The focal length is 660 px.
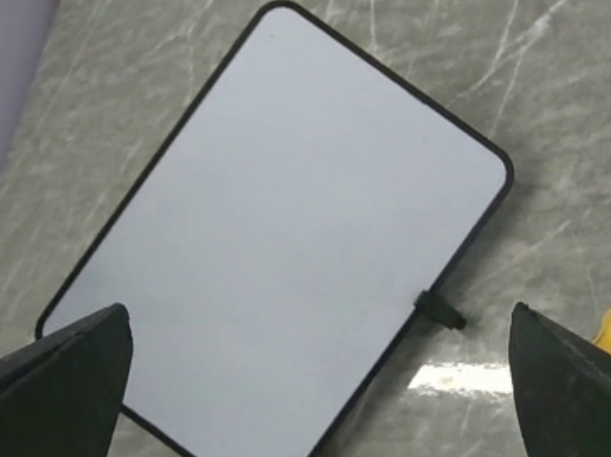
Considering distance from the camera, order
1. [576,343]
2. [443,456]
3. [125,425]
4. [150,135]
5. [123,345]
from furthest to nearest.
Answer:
1. [150,135]
2. [125,425]
3. [443,456]
4. [123,345]
5. [576,343]

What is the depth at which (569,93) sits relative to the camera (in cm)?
46.7

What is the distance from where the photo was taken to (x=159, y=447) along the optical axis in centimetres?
56.9

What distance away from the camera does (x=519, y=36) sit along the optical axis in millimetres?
511

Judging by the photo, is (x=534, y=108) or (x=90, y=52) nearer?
(x=534, y=108)

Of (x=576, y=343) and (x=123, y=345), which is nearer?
(x=576, y=343)

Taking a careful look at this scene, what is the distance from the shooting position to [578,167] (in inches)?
17.43

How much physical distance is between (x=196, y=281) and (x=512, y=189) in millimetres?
232

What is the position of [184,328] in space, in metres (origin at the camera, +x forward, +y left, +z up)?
(0.456, 0.083, -0.069)

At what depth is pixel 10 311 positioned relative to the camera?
2.565ft

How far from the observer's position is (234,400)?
1.490 ft

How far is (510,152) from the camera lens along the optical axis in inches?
18.79

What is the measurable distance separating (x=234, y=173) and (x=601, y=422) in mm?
379

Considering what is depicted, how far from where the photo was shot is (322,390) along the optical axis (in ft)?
1.478

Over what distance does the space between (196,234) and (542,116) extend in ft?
0.859

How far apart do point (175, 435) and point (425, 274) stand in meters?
0.204

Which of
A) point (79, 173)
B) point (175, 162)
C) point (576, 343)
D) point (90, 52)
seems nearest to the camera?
point (576, 343)

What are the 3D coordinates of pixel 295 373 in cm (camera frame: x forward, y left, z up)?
(45.2, 0.7, -10.0)

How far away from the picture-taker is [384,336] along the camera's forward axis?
44.8 centimetres

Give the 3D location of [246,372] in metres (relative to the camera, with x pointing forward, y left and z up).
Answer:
(0.454, 0.040, -0.099)

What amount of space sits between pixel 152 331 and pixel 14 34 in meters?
0.718

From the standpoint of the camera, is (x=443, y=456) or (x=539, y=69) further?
(x=539, y=69)

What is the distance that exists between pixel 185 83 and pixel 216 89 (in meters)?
0.307
